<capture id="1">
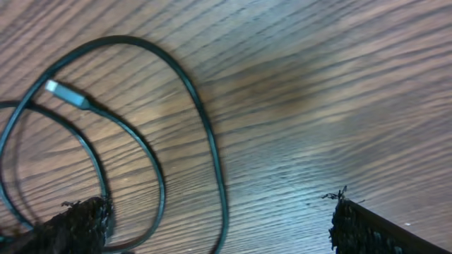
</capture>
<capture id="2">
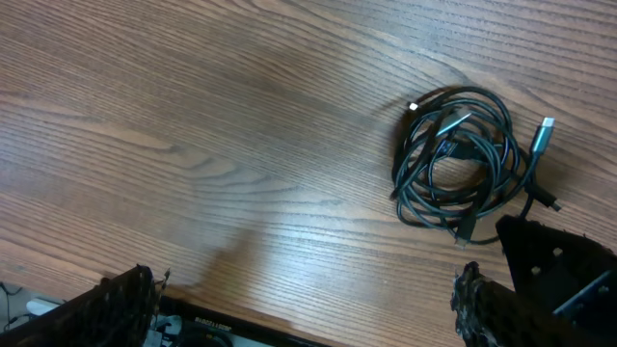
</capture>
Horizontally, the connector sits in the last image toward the right.
